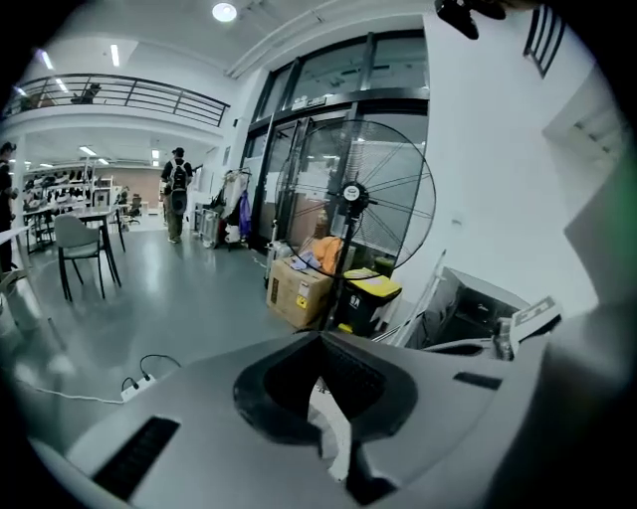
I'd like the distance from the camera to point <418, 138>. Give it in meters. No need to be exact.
approximately 1.22 m

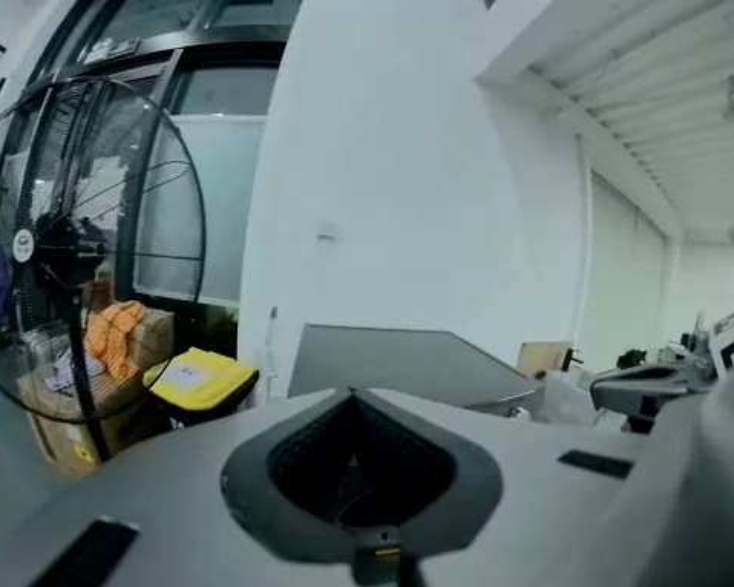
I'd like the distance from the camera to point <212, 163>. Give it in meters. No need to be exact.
approximately 1.15 m

